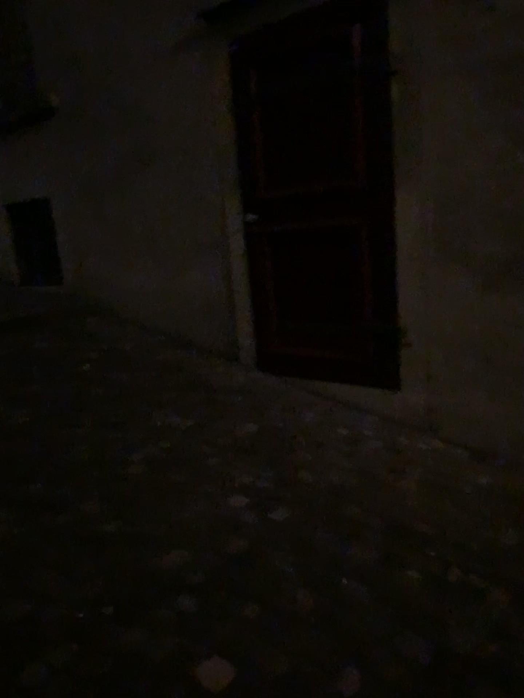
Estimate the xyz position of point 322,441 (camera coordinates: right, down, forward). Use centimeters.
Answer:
(31, 50, 285)

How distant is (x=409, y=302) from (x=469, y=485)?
36.5 inches

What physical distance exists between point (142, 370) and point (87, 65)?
7.64 feet

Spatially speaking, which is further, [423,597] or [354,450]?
[354,450]

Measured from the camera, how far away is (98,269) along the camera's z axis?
4582 millimetres

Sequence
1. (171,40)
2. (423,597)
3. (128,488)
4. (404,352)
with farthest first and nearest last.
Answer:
(171,40)
(404,352)
(128,488)
(423,597)

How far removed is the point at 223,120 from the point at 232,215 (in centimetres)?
56

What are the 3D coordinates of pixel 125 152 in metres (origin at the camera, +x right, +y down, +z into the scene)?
(-0.96, -1.35, 4.06)

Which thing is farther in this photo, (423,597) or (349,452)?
(349,452)

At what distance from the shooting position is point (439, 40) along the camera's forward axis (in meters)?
2.52

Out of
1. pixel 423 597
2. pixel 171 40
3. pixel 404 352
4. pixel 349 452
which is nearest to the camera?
pixel 423 597

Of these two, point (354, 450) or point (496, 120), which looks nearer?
point (496, 120)

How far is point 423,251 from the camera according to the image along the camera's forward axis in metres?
2.79

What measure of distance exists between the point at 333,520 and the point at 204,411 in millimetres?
1068

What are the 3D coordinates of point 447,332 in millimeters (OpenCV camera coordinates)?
(915, -43, 2789)

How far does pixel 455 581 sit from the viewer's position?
198 cm

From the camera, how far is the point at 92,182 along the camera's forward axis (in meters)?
4.38

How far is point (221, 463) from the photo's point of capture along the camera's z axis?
2.58 meters

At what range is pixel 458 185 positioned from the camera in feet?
8.55

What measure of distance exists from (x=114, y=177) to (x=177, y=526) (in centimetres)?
293

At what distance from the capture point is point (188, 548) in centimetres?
198

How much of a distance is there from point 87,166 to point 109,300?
1.04m

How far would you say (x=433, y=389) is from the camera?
289 centimetres
